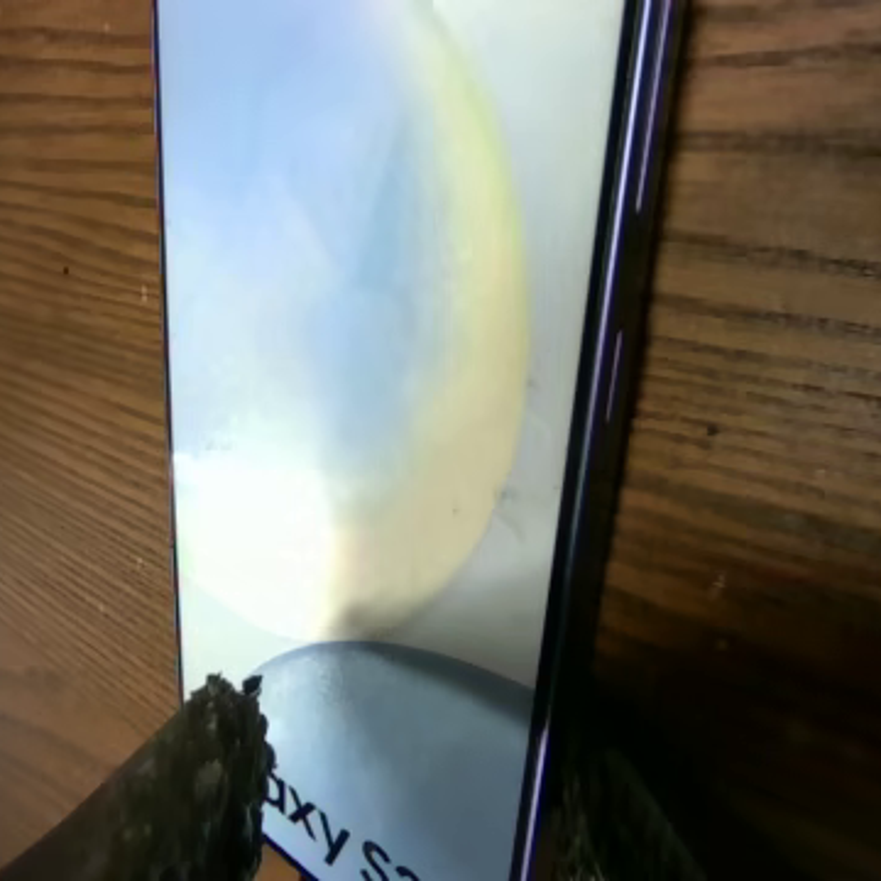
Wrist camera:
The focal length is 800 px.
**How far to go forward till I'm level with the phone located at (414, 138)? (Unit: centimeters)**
2.4 cm

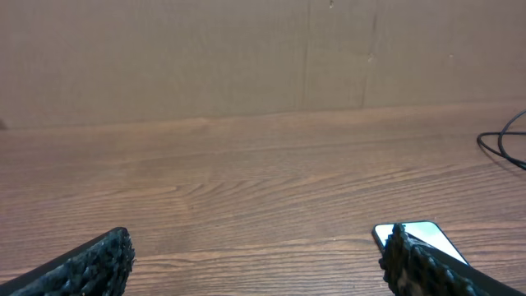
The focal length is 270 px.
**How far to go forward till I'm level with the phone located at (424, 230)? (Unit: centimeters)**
15.7 cm

